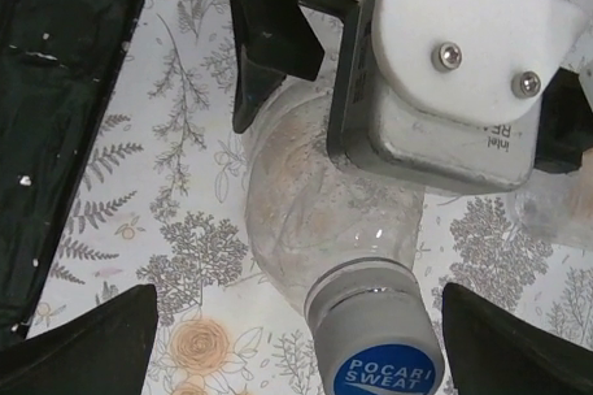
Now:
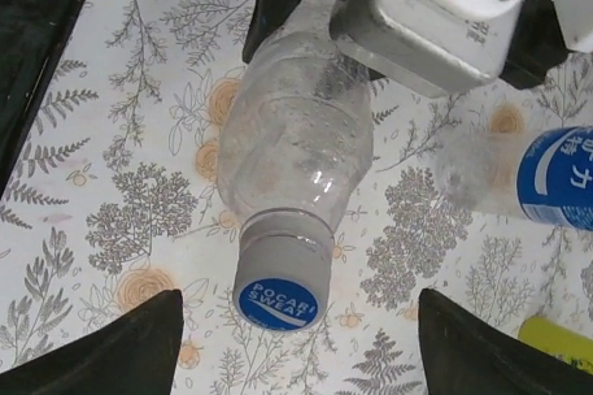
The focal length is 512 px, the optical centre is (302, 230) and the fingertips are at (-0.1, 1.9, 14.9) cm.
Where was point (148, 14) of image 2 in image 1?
[189, 61]
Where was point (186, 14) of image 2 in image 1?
[227, 57]
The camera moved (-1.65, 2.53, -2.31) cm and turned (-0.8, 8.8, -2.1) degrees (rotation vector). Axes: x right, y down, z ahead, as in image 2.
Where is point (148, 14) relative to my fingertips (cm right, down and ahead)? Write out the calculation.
Match in image 1: (189, 61)
Lens distortion: small
Corrected for the turn = (189, 61) rotated by (0.8, -8.8, 2.1) degrees = (109, 39)
Disparity in x = 109 − 148 = -39 px
Pixels from centre = 109 − 302 = -193 px
Depth = (focal length × move right − pixels from centre × move ahead) / disparity = (512 × (-1.65) − (-193) × (-2.31)) / (-39) = (-844.8 − 445.83) / (-39) = -1290.63 / (-39) = 33.1 cm
Right of the camera ≈ -10.1 cm
Down from the camera ≈ -14.1 cm
Offset = (right, down, depth) − fingertips = (-10.1, -14.1, 33.1) − (-0.1, 1.9, 14.9) = (-10.0, -16.0, 18.2) cm
Is that point where the fingertips would close? no
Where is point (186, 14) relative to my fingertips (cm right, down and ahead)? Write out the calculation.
Match in image 1: (227, 57)
Lens distortion: small
Corrected for the turn = (227, 57) rotated by (0.8, -8.8, 2.1) degrees = (150, 39)
Disparity in x = 150 − 186 = -36 px
Pixels from centre = 150 − 302 = -152 px
Depth = (focal length × move right − pixels from centre × move ahead) / disparity = (512 × (-1.65) − (-152) × (-2.31)) / (-36) = (-844.8 − 351.12) / (-36) = -1195.92 / (-36) = 33.2 cm
Right of the camera ≈ -7.7 cm
Down from the camera ≈ -14.1 cm
Offset = (right, down, depth) − fingertips = (-7.7, -14.1, 33.2) − (-0.1, 1.9, 14.9) = (-7.6, -16.0, 18.3) cm
Is that point where the fingertips would close? no
